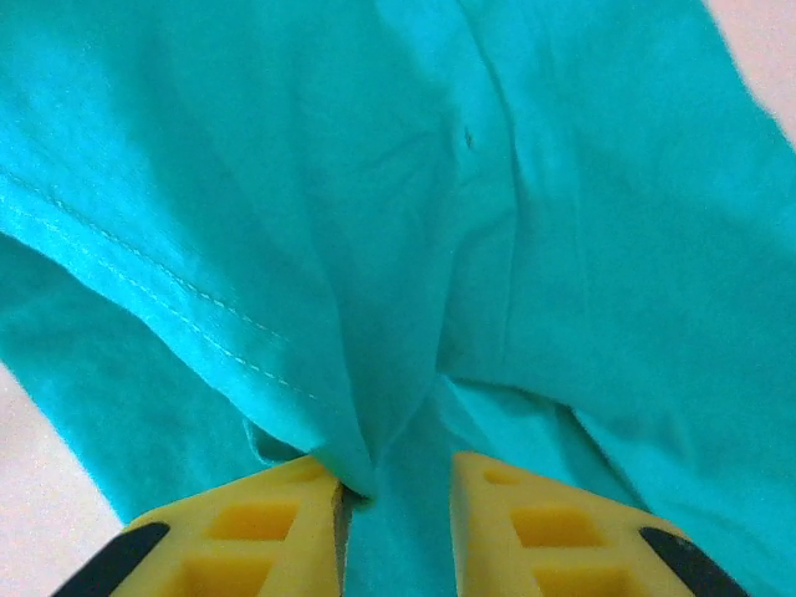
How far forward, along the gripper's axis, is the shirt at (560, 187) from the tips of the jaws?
approximately 0.060 meters
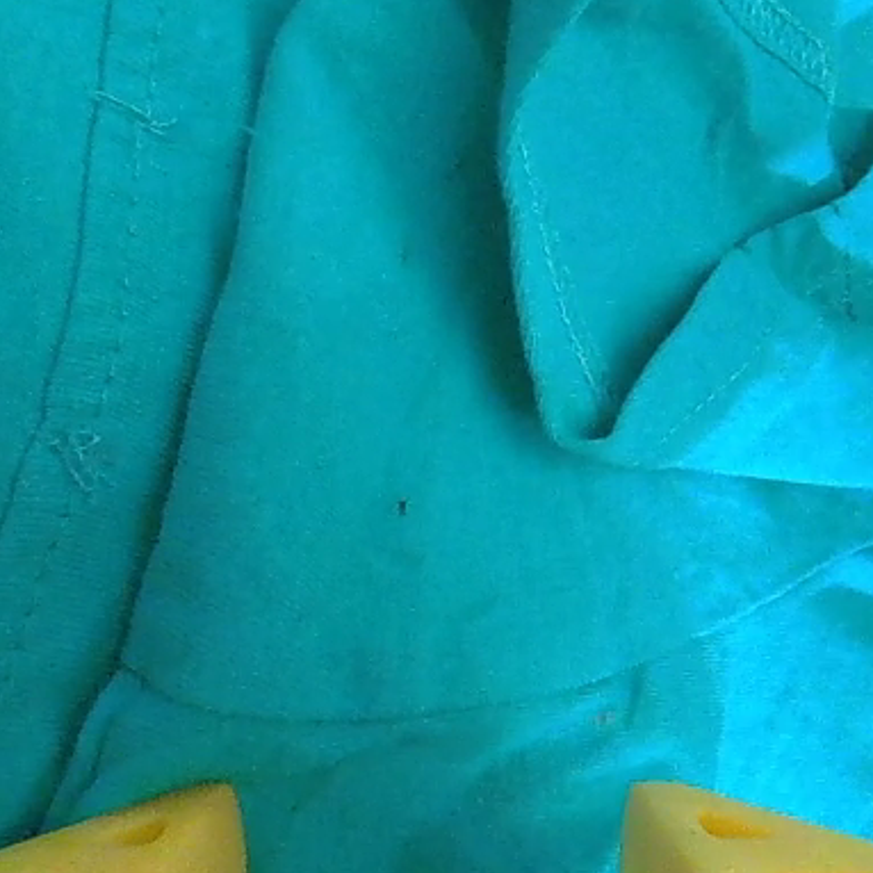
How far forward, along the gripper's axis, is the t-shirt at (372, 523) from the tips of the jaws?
approximately 0.016 meters
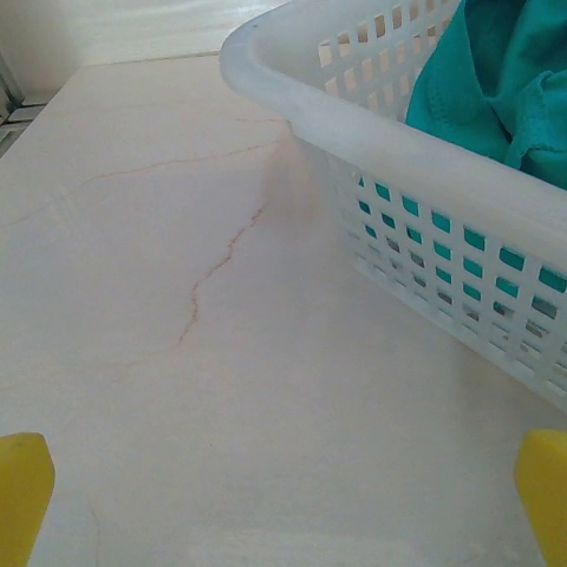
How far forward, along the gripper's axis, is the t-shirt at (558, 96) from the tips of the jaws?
approximately 0.087 meters
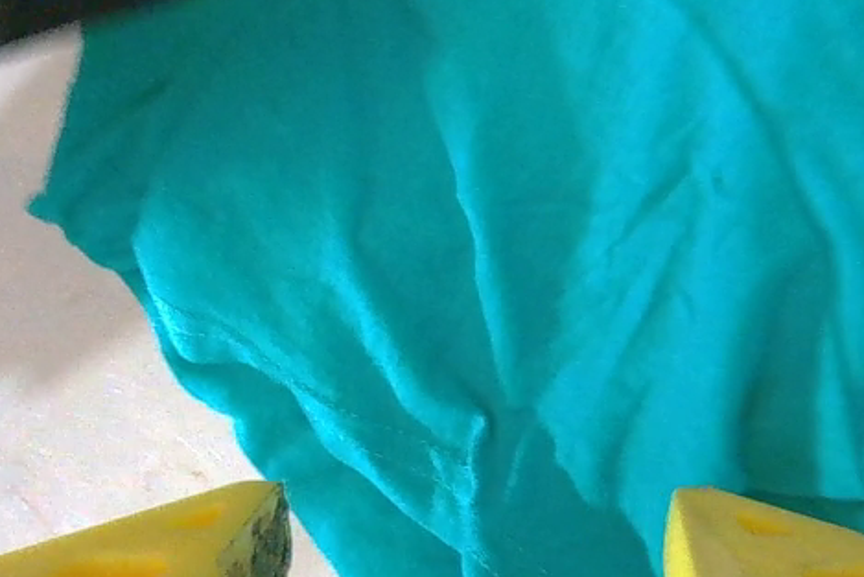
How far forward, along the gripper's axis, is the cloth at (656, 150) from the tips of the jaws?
approximately 0.069 meters
